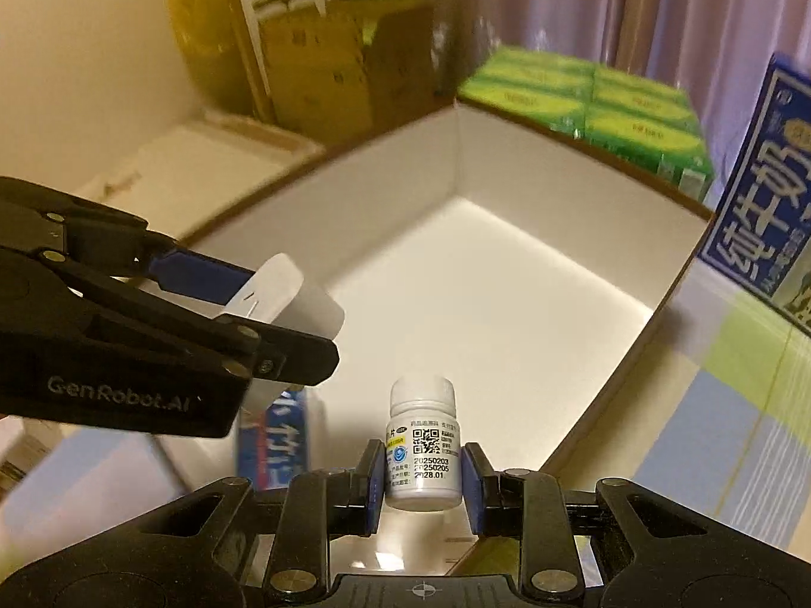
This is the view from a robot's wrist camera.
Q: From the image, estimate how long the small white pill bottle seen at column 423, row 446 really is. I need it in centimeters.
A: 4 cm
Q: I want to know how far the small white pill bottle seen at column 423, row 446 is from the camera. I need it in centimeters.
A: 13 cm
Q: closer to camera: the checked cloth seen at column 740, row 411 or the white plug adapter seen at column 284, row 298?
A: the white plug adapter
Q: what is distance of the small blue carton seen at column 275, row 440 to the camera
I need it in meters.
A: 0.26 m
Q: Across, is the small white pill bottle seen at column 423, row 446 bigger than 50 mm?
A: no
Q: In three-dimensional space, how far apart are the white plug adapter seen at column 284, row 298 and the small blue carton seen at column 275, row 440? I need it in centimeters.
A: 14 cm
